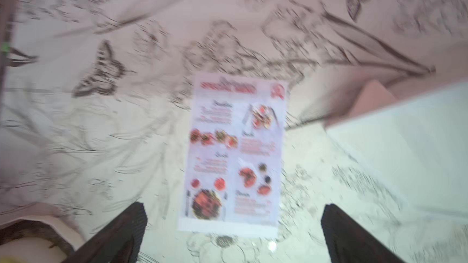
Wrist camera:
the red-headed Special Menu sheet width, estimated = 0.134 m.
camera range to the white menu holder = 0.183 m.
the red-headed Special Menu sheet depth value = 0.261 m.
